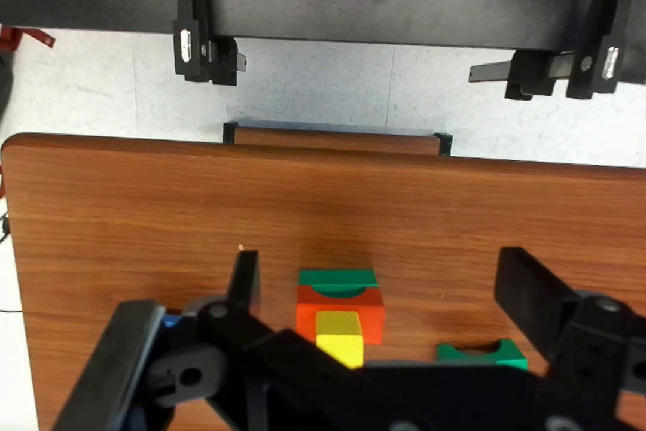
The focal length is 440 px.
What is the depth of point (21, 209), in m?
0.347
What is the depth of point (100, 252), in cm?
35.5
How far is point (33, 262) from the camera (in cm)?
36.0
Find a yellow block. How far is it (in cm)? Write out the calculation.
Pixel: (338, 327)
Endpoints: (316, 339), (363, 339)
Size in the image = 363 - 316 = 47 px
Physical size ~ 2.9 cm
Distance = focal length * physical size / size in the image = 440 * 2.9 / 47 = 27.1 cm
